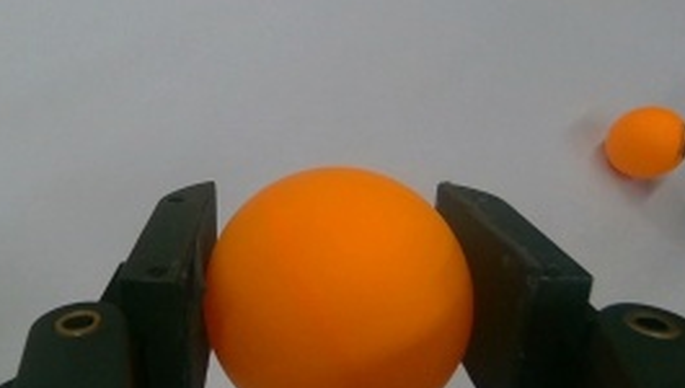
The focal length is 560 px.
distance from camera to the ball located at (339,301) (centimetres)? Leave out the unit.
8
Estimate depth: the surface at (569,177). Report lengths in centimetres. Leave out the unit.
34
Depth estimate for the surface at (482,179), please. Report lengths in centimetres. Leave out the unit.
32
